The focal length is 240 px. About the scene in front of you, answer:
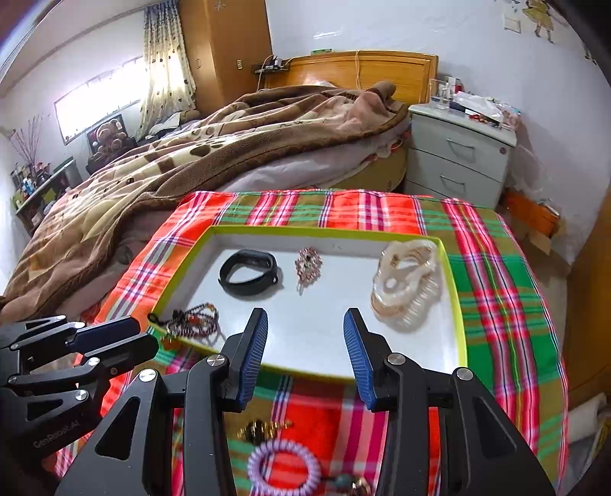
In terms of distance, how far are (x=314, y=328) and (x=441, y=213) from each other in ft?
0.833

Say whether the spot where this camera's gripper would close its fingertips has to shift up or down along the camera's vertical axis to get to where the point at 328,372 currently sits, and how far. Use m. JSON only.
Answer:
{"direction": "down", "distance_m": 0.058}

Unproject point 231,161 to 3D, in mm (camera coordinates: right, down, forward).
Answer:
(-179, -234, 532)

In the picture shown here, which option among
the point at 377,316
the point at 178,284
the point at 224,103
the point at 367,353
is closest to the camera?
the point at 367,353

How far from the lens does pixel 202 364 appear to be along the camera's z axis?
73 millimetres

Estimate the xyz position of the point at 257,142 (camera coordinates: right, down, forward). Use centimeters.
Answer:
(-12.3, -29.9, 56.1)

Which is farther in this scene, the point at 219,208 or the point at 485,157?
the point at 485,157

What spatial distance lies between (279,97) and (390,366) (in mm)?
1458

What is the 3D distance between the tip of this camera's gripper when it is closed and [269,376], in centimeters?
8.4

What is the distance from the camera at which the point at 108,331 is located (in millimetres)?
115

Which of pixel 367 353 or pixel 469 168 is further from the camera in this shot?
pixel 469 168

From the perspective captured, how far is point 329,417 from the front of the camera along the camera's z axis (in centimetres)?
14.7

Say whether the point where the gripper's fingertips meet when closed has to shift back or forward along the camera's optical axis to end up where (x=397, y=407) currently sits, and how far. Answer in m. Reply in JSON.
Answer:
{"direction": "back", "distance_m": 0.074}

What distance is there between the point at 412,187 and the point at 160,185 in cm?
89.0

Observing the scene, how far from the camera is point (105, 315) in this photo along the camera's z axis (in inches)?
8.82

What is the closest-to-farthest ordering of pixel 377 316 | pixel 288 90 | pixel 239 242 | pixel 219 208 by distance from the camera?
pixel 377 316, pixel 239 242, pixel 219 208, pixel 288 90

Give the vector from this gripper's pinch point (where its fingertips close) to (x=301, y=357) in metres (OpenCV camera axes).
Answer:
(-0.003, 0.049, 0.057)

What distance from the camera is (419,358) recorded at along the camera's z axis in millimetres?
169

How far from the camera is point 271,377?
175 millimetres

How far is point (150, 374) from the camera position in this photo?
63mm

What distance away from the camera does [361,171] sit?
0.714 meters

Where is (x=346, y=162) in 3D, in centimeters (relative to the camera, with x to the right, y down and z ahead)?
(12.1, -26.9, 63.3)

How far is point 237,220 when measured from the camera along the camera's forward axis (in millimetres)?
338

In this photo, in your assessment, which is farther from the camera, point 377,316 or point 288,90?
point 288,90

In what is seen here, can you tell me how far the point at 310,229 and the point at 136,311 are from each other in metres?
0.236

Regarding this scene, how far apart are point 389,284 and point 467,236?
17.2 centimetres

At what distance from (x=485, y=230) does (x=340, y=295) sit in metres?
0.250
